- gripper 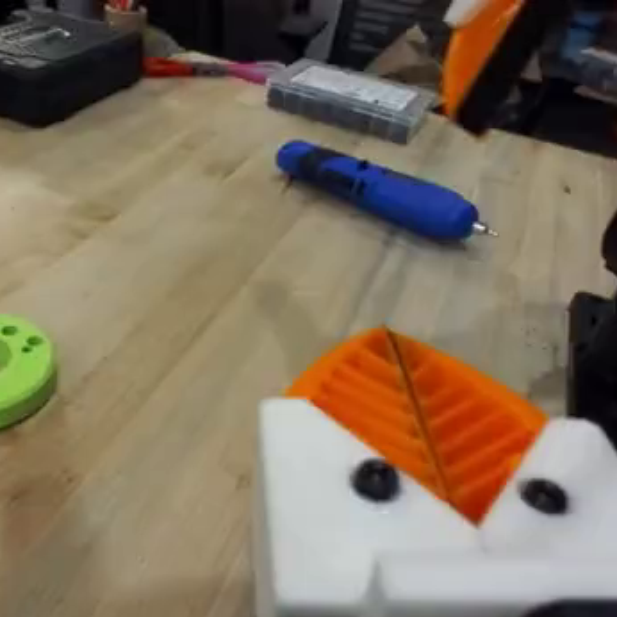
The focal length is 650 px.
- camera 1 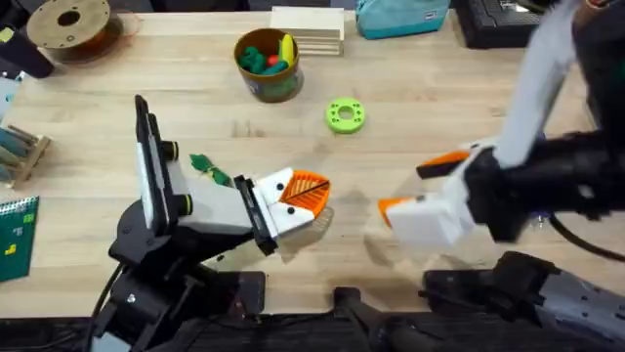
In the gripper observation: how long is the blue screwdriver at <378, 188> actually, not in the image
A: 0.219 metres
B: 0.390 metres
A
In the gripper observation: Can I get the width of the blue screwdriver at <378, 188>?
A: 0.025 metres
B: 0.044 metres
B
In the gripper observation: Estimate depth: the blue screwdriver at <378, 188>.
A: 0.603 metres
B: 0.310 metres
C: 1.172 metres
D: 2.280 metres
A
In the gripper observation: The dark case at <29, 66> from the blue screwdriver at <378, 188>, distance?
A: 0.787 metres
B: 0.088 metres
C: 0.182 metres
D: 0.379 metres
D
